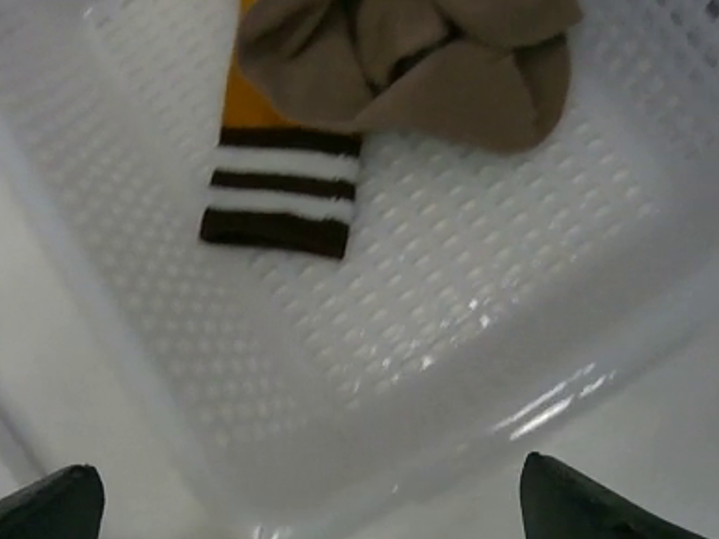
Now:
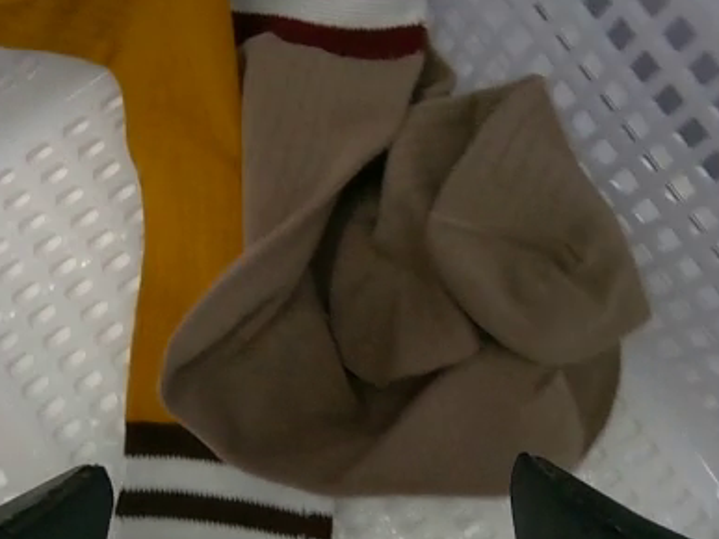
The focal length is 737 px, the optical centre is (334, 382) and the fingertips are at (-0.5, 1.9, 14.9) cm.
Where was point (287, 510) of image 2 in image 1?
[324, 179]
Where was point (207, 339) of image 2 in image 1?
[263, 26]
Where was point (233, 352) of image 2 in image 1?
[287, 56]
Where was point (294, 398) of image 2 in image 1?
[326, 88]
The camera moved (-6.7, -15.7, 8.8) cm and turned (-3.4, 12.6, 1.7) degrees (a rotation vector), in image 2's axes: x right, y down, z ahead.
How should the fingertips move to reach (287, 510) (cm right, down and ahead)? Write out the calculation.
In image 1: (324, 179)
Lens distortion: small
With the camera's turn undone = (324, 179) rotated by (3.4, -12.6, -1.7) degrees = (150, 127)
Parallax in y = 127 - 510 = -383 px
Pixels from centre = 127 - 382 = -255 px
Depth = (focal length * move down - pixels from centre * move ahead) / parallax = (737 * (-15.7) - (-255) * 8.8) / (-383) = (-11570.9 - (-2244)) / (-383) = -9326.9 / (-383) = 24.4 cm
Right of the camera = (x - centre x) * depth / focal length = (287 - 334) * 24.4 / 737 = -1.6 cm
Down from the camera = (y - centre y) * depth / focal length = (510 - 382) * 24.4 / 737 = 4.2 cm
From the fingertips = (right, down, depth) - fingertips = (-1.6, 4.2, 24.4) - (-0.5, 1.9, 14.9) = (-1.1, 2.3, 9.5) cm
Between the fingers? no
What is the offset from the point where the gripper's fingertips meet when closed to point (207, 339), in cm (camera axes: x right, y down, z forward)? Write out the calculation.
In image 1: (263, 26)
Lens distortion: small
With the camera's turn undone = (263, 26) rotated by (3.4, -12.6, -1.7) degrees = (75, -44)
Parallax in y = -44 - 339 = -383 px
Pixels from centre = -44 - 382 = -426 px
Depth = (focal length * move down - pixels from centre * move ahead) / parallax = (737 * (-15.7) - (-426) * 8.8) / (-383) = (-11570.9 - (-3748.8)) / (-383) = -7822.1 / (-383) = 20.4 cm
Right of the camera = (x - centre x) * depth / focal length = (207 - 334) * 20.4 / 737 = -3.5 cm
Down from the camera = (y - centre y) * depth / focal length = (339 - 382) * 20.4 / 737 = -1.2 cm
From the fingertips = (right, down, depth) - fingertips = (-3.5, -1.2, 20.4) - (-0.5, 1.9, 14.9) = (-3.0, -3.1, 5.5) cm
Between the fingers? no
